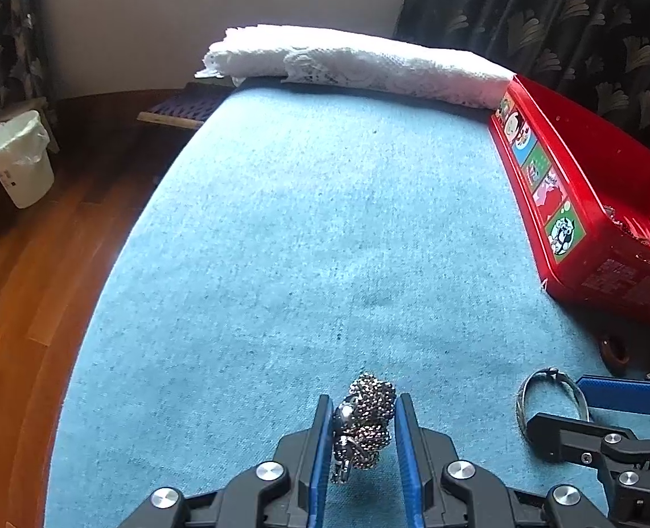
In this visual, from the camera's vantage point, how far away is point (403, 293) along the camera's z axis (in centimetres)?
17.6

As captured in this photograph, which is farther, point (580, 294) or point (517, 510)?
point (580, 294)

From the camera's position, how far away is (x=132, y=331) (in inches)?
5.73

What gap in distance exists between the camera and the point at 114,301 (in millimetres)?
154

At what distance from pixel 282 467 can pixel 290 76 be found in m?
0.32

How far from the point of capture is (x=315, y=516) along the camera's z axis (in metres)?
0.06

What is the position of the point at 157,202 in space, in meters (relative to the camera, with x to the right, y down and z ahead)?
(-0.104, -0.041, 0.198)

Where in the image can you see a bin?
[20, 161]

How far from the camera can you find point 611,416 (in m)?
0.14

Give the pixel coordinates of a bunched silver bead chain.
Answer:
(367, 417)

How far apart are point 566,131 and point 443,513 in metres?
0.40

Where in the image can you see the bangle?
(526, 394)

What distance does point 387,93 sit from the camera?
32.4 cm

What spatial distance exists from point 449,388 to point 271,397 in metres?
0.08

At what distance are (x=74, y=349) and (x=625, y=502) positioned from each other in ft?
2.93

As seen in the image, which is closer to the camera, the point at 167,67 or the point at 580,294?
the point at 580,294

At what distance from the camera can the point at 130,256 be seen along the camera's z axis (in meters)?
0.17

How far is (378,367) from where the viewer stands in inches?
5.83

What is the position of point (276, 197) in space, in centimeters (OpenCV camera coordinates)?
(-3.0, -4.1, 20.9)

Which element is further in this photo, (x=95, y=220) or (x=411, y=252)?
(x=95, y=220)
